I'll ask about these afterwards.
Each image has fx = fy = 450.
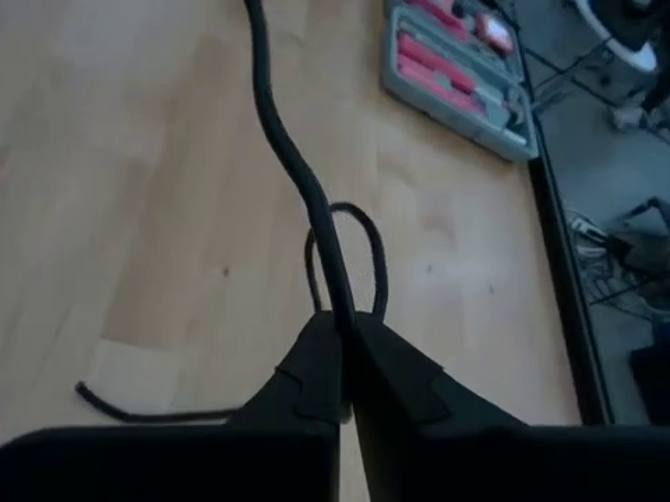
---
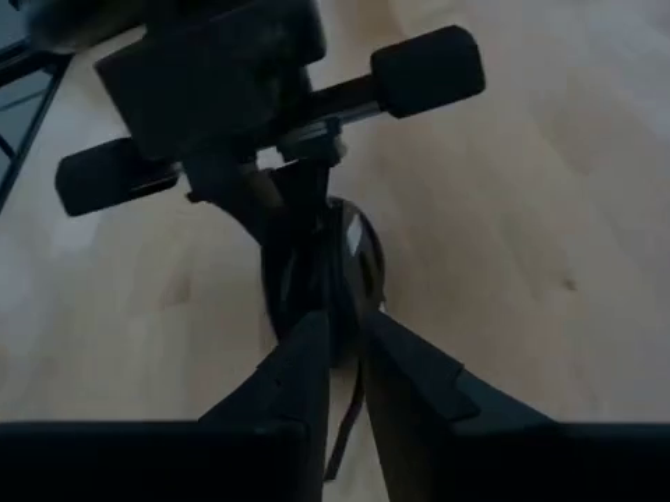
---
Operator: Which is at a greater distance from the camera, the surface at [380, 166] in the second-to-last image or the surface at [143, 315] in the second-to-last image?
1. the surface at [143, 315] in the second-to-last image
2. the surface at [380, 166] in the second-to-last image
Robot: 2
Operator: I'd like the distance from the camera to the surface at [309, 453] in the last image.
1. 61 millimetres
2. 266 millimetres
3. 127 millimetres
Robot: 1
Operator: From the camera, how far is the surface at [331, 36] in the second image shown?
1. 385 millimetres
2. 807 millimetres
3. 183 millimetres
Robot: 1
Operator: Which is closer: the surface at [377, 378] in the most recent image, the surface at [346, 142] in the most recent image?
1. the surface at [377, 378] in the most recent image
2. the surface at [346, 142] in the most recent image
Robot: 1
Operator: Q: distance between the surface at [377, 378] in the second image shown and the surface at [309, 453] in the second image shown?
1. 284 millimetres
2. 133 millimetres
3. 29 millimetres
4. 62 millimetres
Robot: 3
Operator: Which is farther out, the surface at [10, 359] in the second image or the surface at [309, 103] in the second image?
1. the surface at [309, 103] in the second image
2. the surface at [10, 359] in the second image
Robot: 2
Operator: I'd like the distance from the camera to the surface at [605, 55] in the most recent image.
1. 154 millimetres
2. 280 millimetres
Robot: 2
